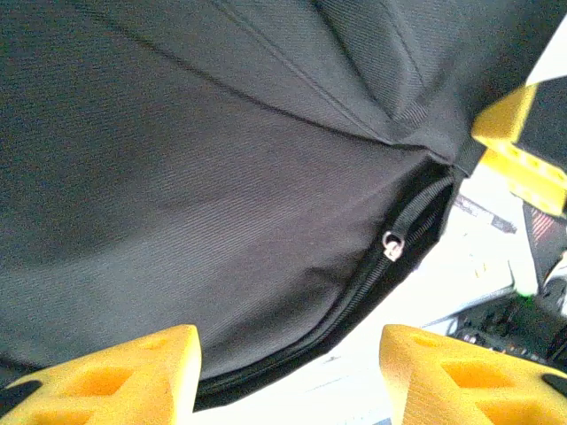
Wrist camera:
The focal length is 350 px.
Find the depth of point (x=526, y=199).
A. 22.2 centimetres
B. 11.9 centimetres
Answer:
A.
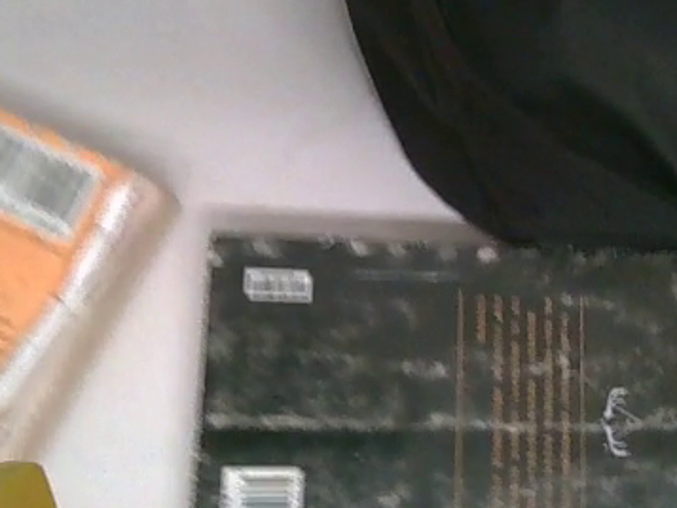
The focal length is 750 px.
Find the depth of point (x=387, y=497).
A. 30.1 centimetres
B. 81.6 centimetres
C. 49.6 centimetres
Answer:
A.
